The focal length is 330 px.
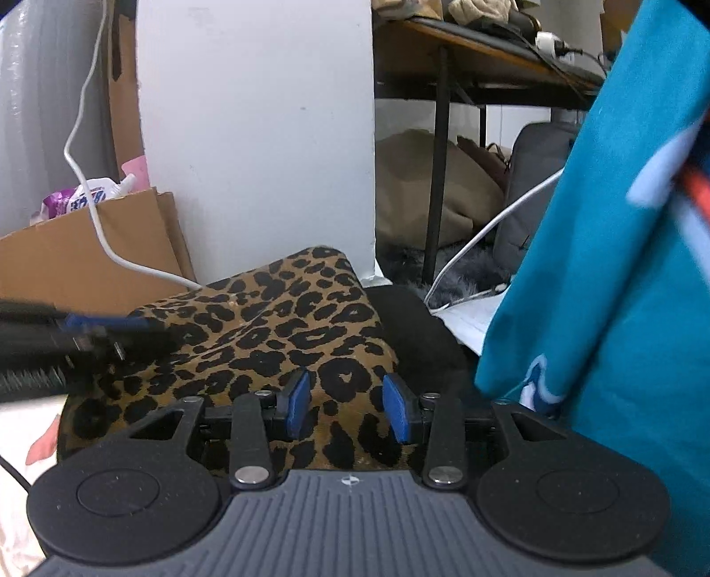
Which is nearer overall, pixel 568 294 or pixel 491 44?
pixel 568 294

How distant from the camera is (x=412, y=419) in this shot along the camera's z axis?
3.46 inches

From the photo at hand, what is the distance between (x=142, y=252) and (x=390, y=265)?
404 millimetres

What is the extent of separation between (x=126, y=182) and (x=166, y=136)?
0.17 m

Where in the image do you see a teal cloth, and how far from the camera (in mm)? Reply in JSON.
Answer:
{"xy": [599, 266], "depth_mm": 103}

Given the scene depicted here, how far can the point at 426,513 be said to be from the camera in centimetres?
4.7

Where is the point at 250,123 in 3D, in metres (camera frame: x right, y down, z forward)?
(-0.095, -0.164, 0.262)

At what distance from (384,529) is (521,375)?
7.35 inches

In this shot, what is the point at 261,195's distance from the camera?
302 millimetres

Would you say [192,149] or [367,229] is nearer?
[192,149]

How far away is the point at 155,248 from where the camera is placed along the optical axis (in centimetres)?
29.2

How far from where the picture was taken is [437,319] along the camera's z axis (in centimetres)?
32.2

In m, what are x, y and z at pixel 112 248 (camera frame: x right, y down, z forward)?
(-0.259, -0.059, 0.283)

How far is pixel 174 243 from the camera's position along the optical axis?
0.29m

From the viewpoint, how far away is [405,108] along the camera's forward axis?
73.8cm

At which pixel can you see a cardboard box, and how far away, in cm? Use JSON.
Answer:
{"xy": [89, 258], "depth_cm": 29.0}

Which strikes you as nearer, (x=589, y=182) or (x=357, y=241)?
(x=589, y=182)

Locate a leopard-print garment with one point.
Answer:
(284,311)

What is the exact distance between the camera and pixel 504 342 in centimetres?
19.8

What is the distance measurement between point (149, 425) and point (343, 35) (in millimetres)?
318
